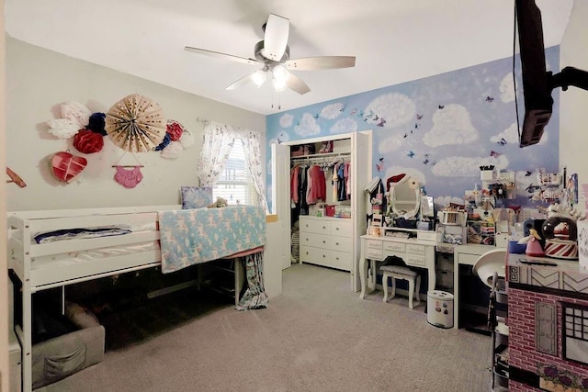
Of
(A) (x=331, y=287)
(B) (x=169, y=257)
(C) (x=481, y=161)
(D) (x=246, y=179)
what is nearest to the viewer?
(B) (x=169, y=257)

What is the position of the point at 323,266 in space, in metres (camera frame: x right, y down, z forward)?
(0.47, 1.12, 4.50)

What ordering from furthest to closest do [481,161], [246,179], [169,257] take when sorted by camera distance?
1. [246,179]
2. [481,161]
3. [169,257]

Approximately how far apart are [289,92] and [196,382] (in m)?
3.18

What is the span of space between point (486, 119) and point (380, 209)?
1427 mm

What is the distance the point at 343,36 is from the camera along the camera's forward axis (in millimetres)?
2338

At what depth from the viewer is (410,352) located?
2182mm

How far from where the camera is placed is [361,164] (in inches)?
140

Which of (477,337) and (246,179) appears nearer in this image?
(477,337)

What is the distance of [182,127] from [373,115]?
2.40m

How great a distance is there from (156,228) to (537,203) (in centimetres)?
337

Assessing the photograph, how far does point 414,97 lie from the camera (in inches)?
129

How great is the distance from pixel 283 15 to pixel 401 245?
240cm

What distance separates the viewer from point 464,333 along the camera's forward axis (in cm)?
246

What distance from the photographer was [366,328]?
255cm

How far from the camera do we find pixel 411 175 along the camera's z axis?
3.33 metres

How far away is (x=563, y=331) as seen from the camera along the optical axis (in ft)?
2.82

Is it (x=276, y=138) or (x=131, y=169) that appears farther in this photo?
(x=276, y=138)

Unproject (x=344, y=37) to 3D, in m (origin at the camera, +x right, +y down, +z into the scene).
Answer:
(0.42, -1.32, 2.35)

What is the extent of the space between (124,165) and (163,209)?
0.61 meters

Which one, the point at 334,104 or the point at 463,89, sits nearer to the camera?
the point at 463,89

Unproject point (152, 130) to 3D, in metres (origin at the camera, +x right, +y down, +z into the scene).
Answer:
(-1.19, -0.55, 2.39)

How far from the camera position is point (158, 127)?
7.92 ft
